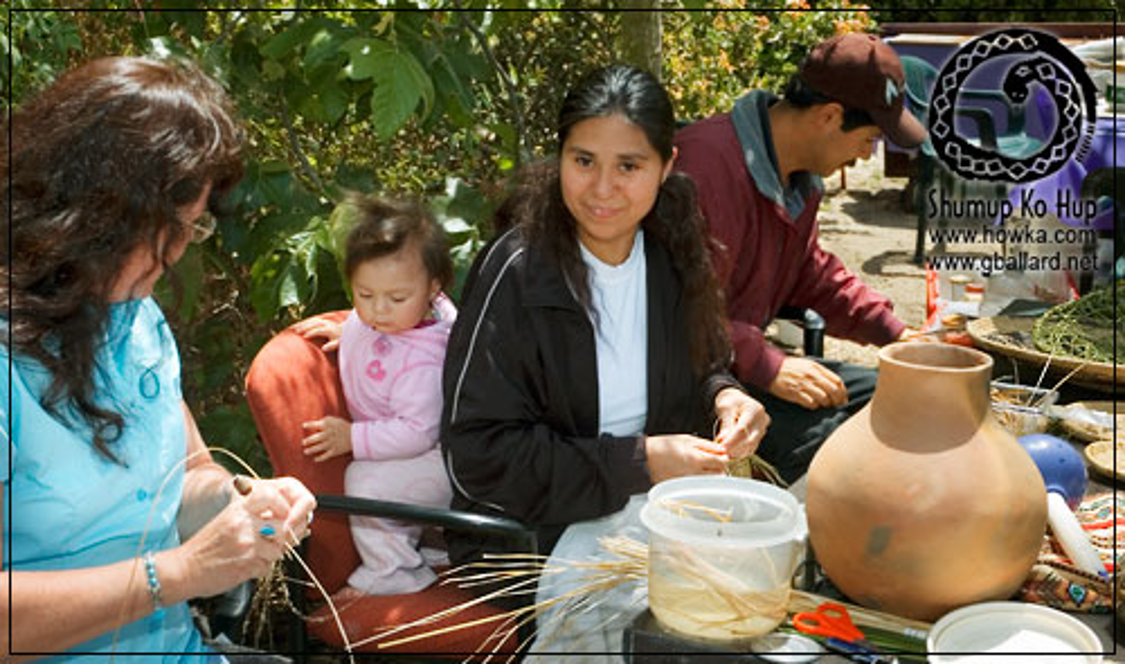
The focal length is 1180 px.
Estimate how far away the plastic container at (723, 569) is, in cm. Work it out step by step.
Endpoints: (638, 517), (806, 517)
True size ≈ 21.5 cm
Size in pixels = 806 − 638 = 168 px
Depth = focal length × true size ÷ size in pixels = 1180 × 21.5 ÷ 168 = 151.0 cm
